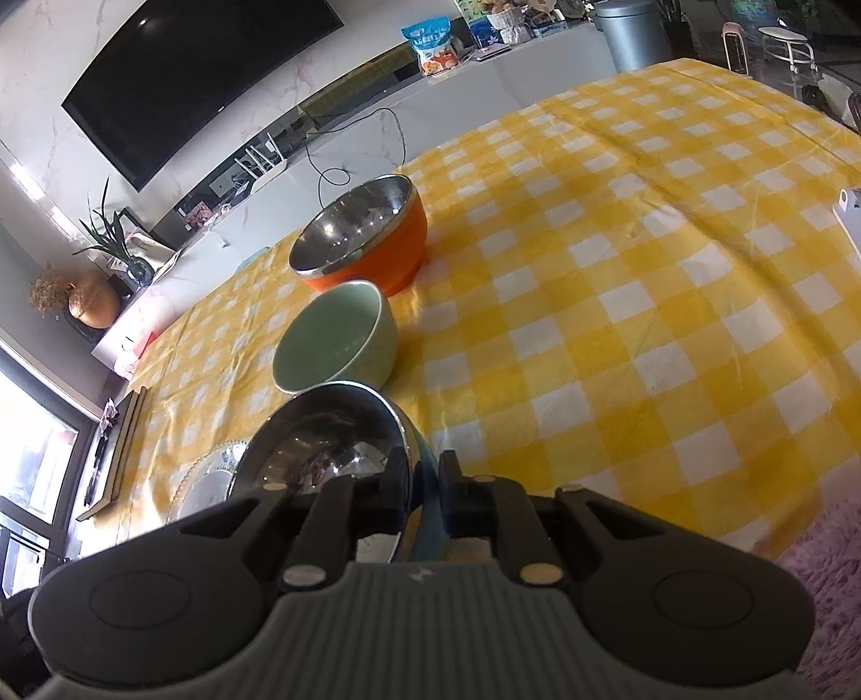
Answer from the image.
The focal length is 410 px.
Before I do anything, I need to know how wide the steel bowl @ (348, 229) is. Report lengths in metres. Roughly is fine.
0.11m.
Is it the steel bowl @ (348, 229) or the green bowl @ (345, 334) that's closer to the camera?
The green bowl.
